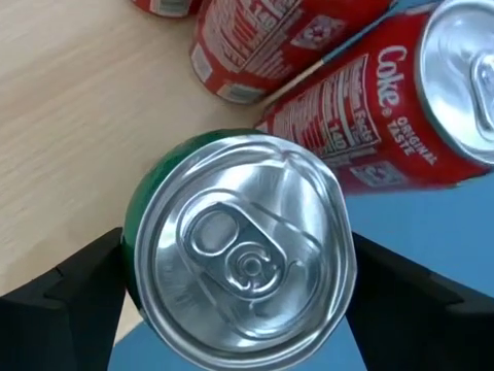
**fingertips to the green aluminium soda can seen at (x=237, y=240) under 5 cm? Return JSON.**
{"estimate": true}

